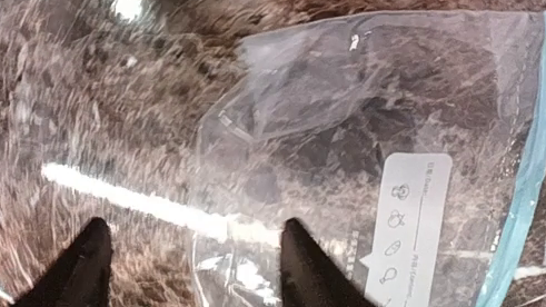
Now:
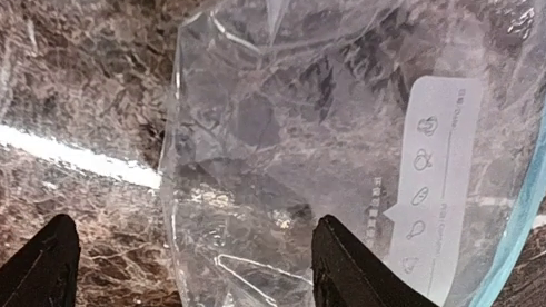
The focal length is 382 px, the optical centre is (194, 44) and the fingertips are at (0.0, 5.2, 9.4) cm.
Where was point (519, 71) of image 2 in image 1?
[489, 144]
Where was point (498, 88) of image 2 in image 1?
[471, 159]
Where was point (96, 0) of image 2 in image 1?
[145, 90]
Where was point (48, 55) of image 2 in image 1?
[109, 127]
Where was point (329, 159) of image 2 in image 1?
[321, 215]
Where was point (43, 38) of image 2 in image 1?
[106, 115]
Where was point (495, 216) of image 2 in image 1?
[474, 267]
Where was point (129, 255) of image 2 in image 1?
[166, 282]
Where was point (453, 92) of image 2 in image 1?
[422, 165]
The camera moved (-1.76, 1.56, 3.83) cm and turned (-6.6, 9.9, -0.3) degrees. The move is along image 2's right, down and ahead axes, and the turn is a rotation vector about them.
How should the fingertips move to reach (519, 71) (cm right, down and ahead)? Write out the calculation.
Match in image 1: (489, 144)
Lens distortion: too large to triangulate
Depth ≈ 9.8 cm
Right of the camera ≈ 11.3 cm
Down from the camera ≈ 1.0 cm
Offset = (right, down, depth) - fingertips = (11.3, 1.0, 9.8) - (0.0, 5.2, 9.4) = (11.3, -4.2, 0.4) cm
Would closing now pinch that exact spot? no
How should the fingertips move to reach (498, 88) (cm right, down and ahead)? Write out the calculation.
Match in image 1: (471, 159)
Lens distortion: too large to triangulate
Depth ≈ 10.1 cm
Right of the camera ≈ 10.4 cm
Down from the camera ≈ 1.5 cm
Offset = (right, down, depth) - fingertips = (10.4, 1.5, 10.1) - (0.0, 5.2, 9.4) = (10.4, -3.7, 0.7) cm
Would closing now pinch that exact spot? no
